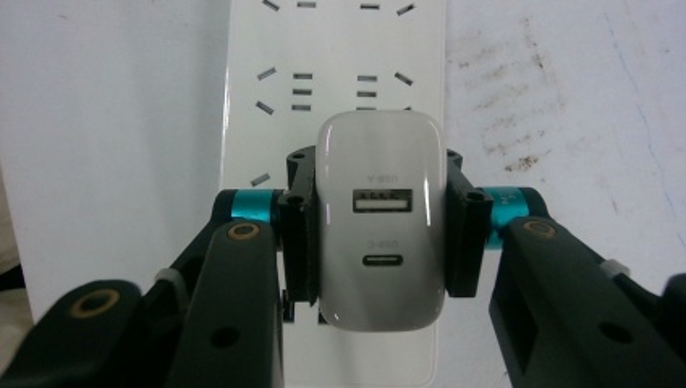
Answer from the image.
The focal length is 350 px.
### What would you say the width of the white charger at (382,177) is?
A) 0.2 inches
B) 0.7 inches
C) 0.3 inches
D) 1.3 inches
D)

